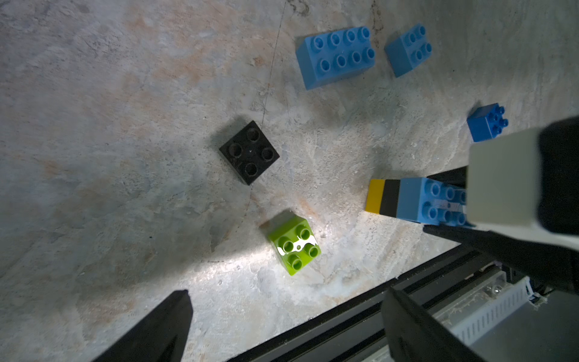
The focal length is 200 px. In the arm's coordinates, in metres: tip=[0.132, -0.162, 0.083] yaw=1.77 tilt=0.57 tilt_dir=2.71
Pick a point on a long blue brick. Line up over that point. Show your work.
Long blue brick: at (334, 55)
Going straight down, the gripper lands at: (253, 247)
Gap right in the picture ≈ 0.064 m
Gap up in the picture ≈ 0.148 m
Picture right, in the arm's axes = (cos(yaw), sin(yaw)) = (cos(1.77), sin(1.77)) = (-0.198, 0.980)
Picture up, in the arm's axes = (-sin(yaw), cos(yaw)) = (-0.980, -0.198)
Move = gap right × picture right + gap up × picture up = 0.064 × (-0.198, 0.980) + 0.148 × (-0.980, -0.198) = (-0.158, 0.033) m
Goal = tip + move = (0.132, -0.162) + (-0.158, 0.033) = (-0.026, -0.129) m
Length of the move = √((-0.158)² + 0.033²) = 0.161 m
Lined up to begin with (within 0.02 m)? 0.161 ≥ 0.02, so no
